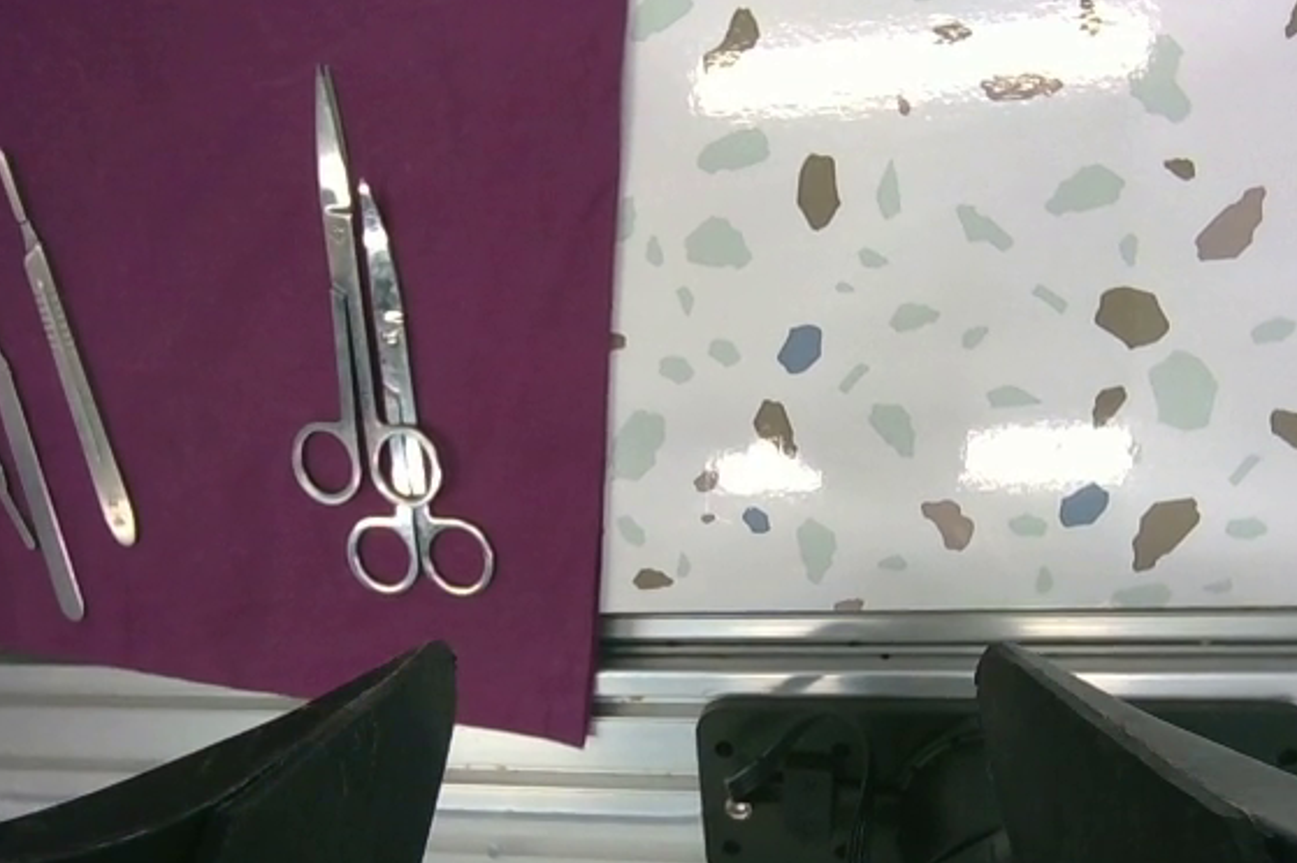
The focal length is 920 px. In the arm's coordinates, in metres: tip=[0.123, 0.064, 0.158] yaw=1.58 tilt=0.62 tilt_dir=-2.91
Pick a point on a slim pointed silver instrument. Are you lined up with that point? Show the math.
Slim pointed silver instrument: pixel (105, 472)
Where the gripper would land if lowered straight down: (795, 484)
Gap right in the picture ≈ -0.248 m
Gap up in the picture ≈ -0.001 m
Picture right, in the arm's axes = (cos(yaw), sin(yaw)) = (cos(1.58), sin(1.58)) = (-0.009, 1.000)
Picture up, in the arm's axes = (-sin(yaw), cos(yaw)) = (-1.000, -0.009)
Move = gap right * picture right + gap up * picture up = -0.248 * (-0.009, 1.000) + (-0.001) * (-1.000, -0.009) = (0.003, -0.248) m
Goal = tip + move = (0.123, 0.064) + (0.003, -0.248) = (0.126, -0.184) m
Length of the move = sqrt(0.003^2 + (-0.248)^2) = 0.248 m
Lined up (within 0.02 m)? 0.248 >= 0.02, so no
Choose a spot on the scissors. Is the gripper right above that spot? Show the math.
Scissors: pixel (397, 439)
Where the gripper would land if lowered straight down: (795, 484)
Gap right in the picture ≈ -0.132 m
Gap up in the picture ≈ 0.012 m
Picture right, in the arm's axes = (cos(yaw), sin(yaw)) = (cos(1.58), sin(1.58)) = (-0.009, 1.000)
Picture up, in the arm's axes = (-sin(yaw), cos(yaw)) = (-1.000, -0.009)
Move = gap right * picture right + gap up * picture up = -0.132 * (-0.009, 1.000) + 0.012 * (-1.000, -0.009) = (-0.011, -0.132) m
Goal = tip + move = (0.123, 0.064) + (-0.011, -0.132) = (0.112, -0.068) m
Length of the move = sqrt((-0.011)^2 + (-0.132)^2) = 0.132 m
Lined up (within 0.02 m)? 0.132 >= 0.02, so no
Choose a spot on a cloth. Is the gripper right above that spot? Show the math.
Cloth: pixel (151, 112)
Where the gripper would land if lowered straight down: (795, 484)
Gap right in the picture ≈ -0.205 m
Gap up in the picture ≈ 0.116 m
Picture right, in the arm's axes = (cos(yaw), sin(yaw)) = (cos(1.58), sin(1.58)) = (-0.009, 1.000)
Picture up, in the arm's axes = (-sin(yaw), cos(yaw)) = (-1.000, -0.009)
Move = gap right * picture right + gap up * picture up = -0.205 * (-0.009, 1.000) + 0.116 * (-1.000, -0.009) = (-0.114, -0.206) m
Goal = tip + move = (0.123, 0.064) + (-0.114, -0.206) = (0.009, -0.142) m
Length of the move = sqrt((-0.114)^2 + (-0.206)^2) = 0.235 m
Lined up (within 0.02 m)? 0.235 >= 0.02, so no
